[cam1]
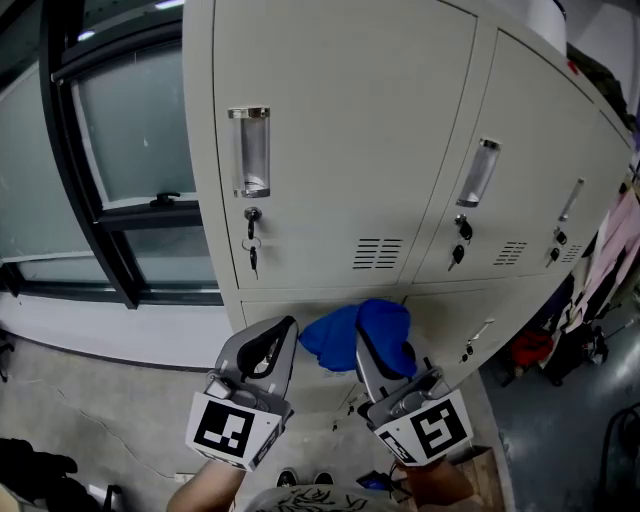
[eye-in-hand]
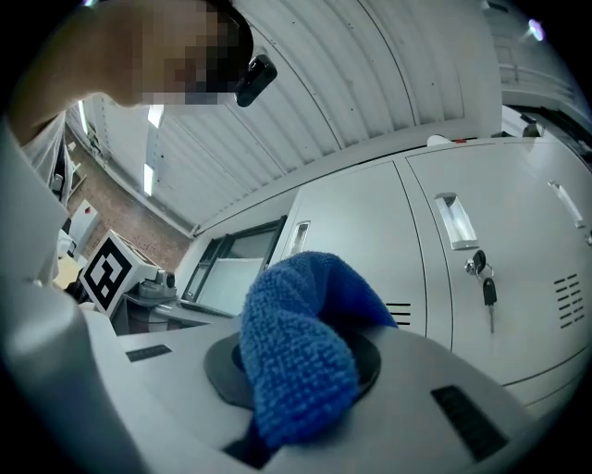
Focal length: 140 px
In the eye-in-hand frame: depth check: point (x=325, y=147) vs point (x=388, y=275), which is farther point (x=325, y=147)
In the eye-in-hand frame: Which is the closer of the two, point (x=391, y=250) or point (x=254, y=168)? point (x=391, y=250)
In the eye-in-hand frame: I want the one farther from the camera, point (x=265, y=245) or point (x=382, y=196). point (x=265, y=245)
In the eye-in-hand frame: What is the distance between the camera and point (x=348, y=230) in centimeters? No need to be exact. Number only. 25
